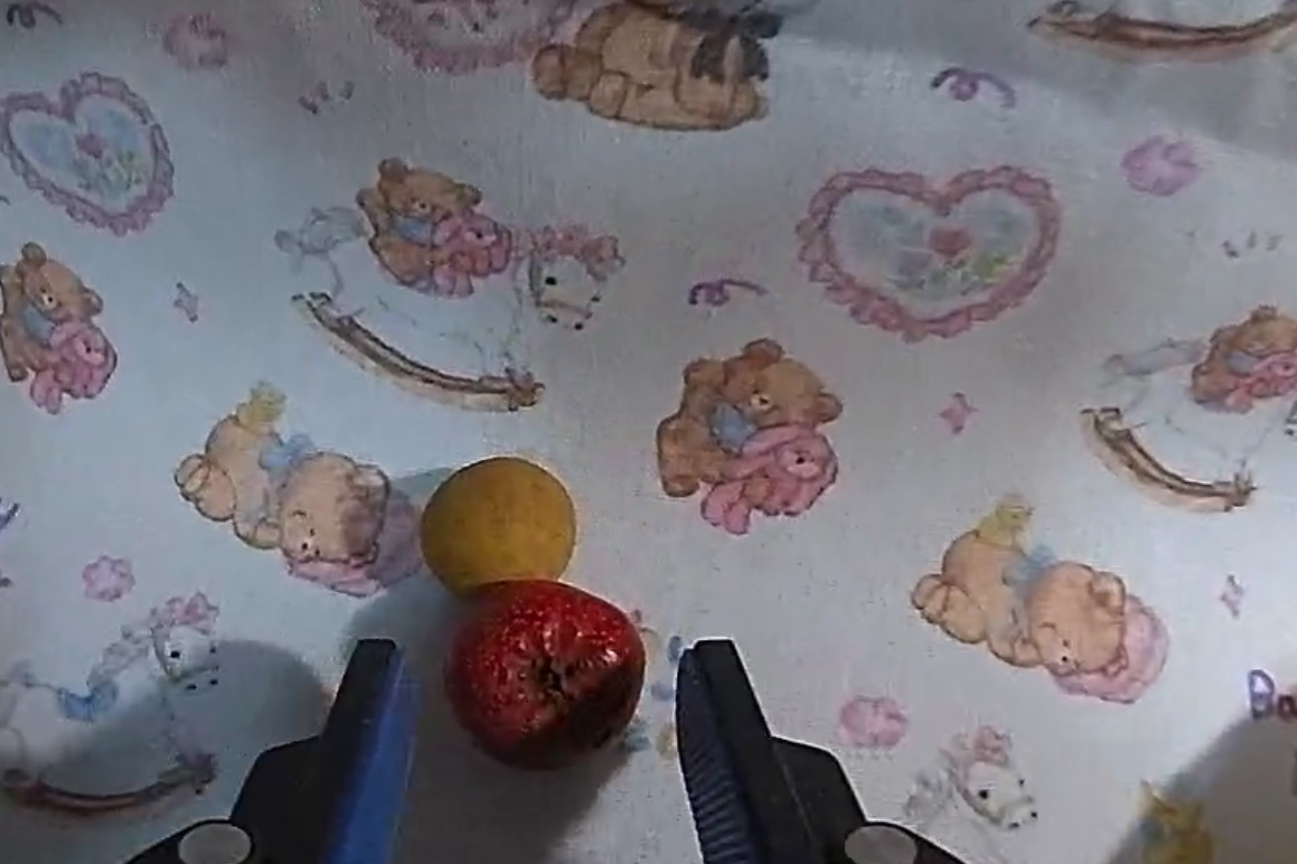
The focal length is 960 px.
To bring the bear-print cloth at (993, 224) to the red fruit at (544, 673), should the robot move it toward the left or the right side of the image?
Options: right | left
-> left
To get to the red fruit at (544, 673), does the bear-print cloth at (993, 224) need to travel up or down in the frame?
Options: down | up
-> down
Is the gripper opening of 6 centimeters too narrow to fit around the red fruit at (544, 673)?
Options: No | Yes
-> No
